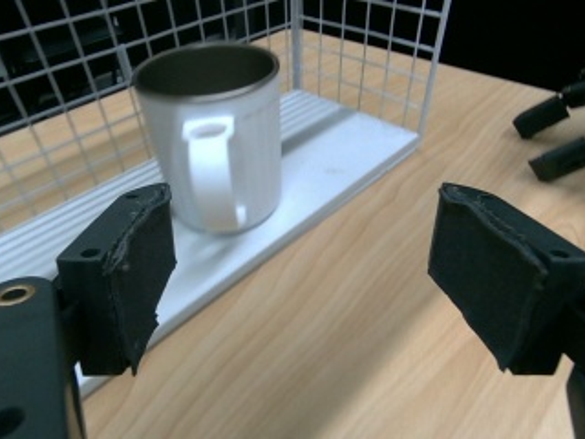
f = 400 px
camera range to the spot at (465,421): 7.6 in.
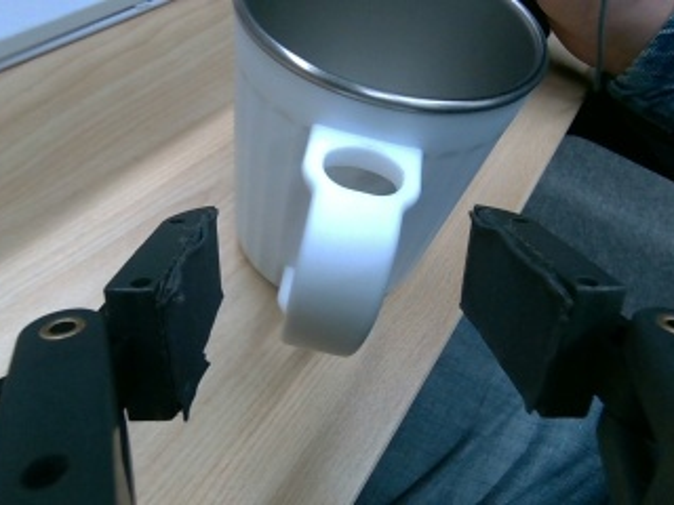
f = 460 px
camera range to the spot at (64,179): 7.6 in.
